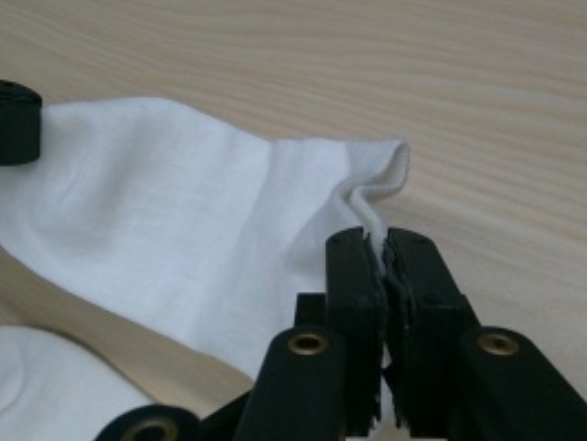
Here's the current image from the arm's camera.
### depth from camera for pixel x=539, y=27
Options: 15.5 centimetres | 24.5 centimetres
24.5 centimetres

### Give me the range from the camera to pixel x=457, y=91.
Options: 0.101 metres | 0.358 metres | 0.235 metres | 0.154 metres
0.235 metres

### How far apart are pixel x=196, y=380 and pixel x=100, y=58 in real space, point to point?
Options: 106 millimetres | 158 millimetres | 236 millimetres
236 millimetres

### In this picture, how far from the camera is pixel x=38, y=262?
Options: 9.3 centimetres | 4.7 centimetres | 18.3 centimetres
18.3 centimetres

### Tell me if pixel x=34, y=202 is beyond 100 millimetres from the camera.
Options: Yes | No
Yes

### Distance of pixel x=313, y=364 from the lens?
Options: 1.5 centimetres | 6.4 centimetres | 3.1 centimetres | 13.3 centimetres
6.4 centimetres

